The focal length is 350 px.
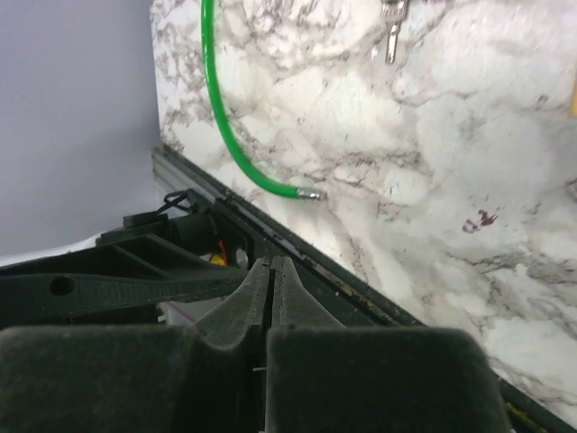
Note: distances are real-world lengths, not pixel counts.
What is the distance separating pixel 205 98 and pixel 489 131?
1.223ft

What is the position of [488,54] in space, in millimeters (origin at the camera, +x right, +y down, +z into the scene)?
(104, -87, 184)

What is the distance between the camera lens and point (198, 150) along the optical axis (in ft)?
1.709

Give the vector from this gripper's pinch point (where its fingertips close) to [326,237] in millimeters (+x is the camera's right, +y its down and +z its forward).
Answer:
(38, -2, 177)

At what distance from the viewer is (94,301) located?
0.497 feet

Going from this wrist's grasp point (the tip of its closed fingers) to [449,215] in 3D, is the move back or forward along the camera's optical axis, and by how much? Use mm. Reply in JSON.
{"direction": "forward", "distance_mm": 73}

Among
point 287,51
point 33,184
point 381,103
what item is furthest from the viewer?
point 33,184

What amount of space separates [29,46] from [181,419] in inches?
27.15

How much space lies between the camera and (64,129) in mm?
601

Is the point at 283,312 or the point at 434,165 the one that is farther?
the point at 434,165

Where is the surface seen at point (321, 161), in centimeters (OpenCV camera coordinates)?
(2.6, -5.1, 30.9)

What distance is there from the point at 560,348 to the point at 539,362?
0.62 inches

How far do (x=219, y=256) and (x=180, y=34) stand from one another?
315mm

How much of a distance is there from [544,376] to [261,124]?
309 mm

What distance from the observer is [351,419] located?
29mm

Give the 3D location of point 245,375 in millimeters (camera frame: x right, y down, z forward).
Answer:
(-7, 25, 56)

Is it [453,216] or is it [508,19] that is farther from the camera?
[453,216]

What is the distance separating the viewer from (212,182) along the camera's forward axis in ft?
1.666

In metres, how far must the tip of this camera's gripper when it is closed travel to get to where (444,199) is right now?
0.130

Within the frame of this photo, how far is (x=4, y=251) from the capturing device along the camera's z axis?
617 millimetres

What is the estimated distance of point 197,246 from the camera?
0.484 m

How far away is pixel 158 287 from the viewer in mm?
158

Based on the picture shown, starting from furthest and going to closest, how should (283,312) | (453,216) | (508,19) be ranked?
(453,216) → (508,19) → (283,312)

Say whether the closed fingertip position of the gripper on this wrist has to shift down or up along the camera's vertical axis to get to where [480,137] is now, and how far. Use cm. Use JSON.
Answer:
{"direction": "up", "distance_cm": 6.5}

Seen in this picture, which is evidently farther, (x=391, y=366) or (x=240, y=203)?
(x=240, y=203)

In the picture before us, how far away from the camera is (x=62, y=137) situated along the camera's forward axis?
603 mm

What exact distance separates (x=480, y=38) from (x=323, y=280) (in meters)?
0.236
